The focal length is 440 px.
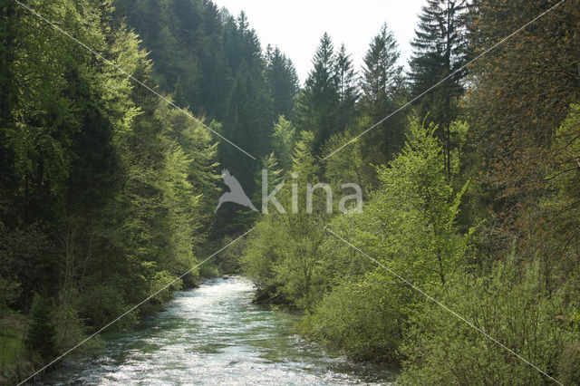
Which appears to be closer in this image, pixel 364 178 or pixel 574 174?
pixel 574 174

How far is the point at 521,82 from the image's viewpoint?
9.43 m

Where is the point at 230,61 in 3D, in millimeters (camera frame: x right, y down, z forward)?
(-10499, -23323, 77938)

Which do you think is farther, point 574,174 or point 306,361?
point 306,361

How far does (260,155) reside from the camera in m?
59.9

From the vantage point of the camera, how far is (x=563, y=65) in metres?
8.53

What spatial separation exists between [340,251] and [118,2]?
32946 mm

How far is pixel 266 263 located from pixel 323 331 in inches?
468

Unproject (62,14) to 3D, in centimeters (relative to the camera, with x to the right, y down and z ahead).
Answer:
(-811, -637, 1568)

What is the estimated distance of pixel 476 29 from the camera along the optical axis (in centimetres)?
1297

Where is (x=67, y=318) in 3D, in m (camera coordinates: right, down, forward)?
(-6.80, 3.84, 13.47)

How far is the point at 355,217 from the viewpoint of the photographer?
57.6 feet

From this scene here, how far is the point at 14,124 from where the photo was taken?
571 inches

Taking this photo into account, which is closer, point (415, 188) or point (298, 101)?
point (415, 188)

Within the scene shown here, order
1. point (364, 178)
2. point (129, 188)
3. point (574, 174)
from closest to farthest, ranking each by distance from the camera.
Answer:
point (574, 174)
point (129, 188)
point (364, 178)

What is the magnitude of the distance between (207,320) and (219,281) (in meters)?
19.2

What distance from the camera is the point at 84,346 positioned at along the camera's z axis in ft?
45.4

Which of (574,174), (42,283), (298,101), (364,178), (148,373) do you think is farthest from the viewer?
(298,101)

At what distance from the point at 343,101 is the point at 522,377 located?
150 feet

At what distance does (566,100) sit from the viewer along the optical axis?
28.7 feet

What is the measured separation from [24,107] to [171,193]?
12576 mm

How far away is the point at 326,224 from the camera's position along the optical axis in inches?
874

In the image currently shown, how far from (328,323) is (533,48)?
407 inches
